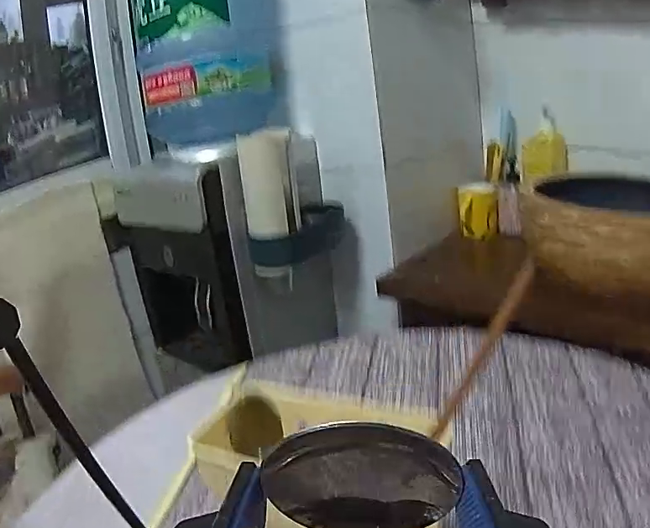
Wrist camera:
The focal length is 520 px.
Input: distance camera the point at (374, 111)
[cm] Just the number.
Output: 89.1
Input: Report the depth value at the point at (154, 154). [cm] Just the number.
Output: 113.9
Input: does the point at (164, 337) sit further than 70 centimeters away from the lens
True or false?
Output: true
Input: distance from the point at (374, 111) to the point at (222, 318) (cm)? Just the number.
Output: 45.9
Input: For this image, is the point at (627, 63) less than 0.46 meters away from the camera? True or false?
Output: false
